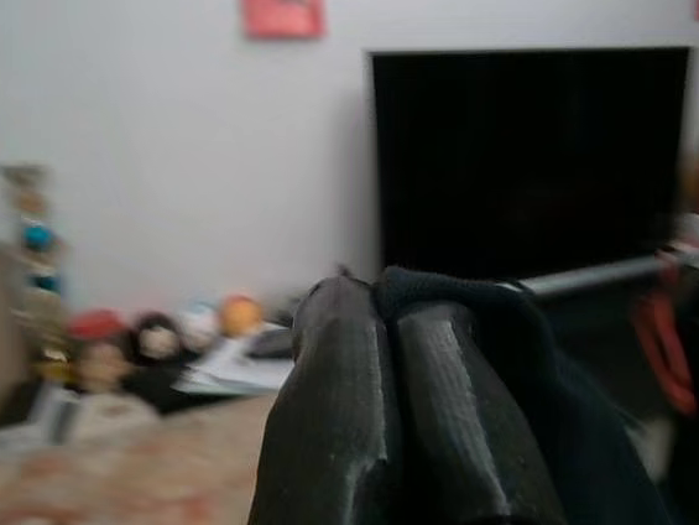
<question>the point at x=46, y=303 vs the point at x=330, y=26, which is further away</question>
<answer>point at x=330, y=26</answer>
<question>If I'm looking through this camera, how far away is the point at x=522, y=359? I need it in inches. Round it. Leave out the unit.</question>
<answer>4</answer>
<question>For the log: distance between the point at x=46, y=303 and the point at x=48, y=249? I need it in inches. Round it. Leave out the unit.</question>
<answer>5</answer>
<question>Report the depth value at the point at x=227, y=455. I need it in inches. Round it. Leave out the unit.</question>
<answer>21</answer>
<question>Can you estimate how far the point at x=261, y=315 is from the point at x=37, y=249? I need it in inches. Round it. Leave out the unit.</question>
<answer>19</answer>
<question>What depth would a depth sensor at the camera report for the point at x=37, y=249? I need it in inches. Round it. Leave out the unit.</question>
<answer>40</answer>
